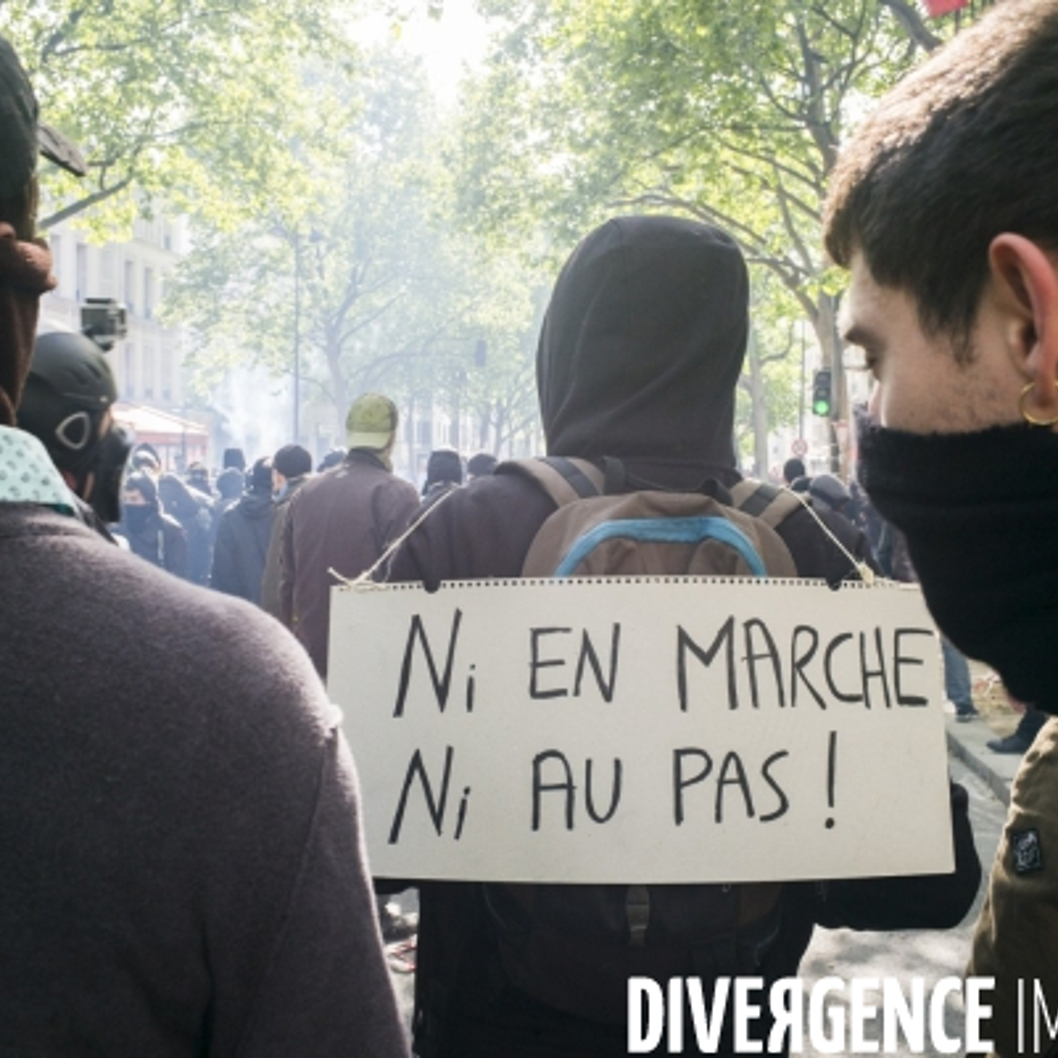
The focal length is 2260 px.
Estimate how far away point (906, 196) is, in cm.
174.7
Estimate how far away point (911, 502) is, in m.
1.795
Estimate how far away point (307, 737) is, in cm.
165.6
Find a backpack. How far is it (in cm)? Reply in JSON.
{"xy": [637, 919], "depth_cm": 228.5}
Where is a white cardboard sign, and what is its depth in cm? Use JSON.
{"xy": [642, 732], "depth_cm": 231.9}
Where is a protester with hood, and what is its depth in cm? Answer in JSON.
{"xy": [668, 439], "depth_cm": 255.0}
